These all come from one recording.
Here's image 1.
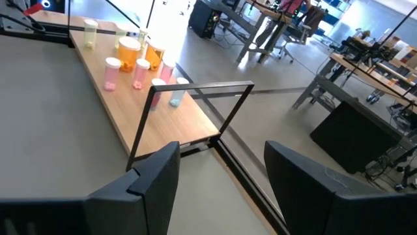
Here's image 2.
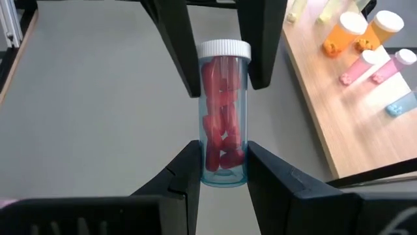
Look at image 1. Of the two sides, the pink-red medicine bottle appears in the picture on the left.
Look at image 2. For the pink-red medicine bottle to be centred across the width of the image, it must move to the left.
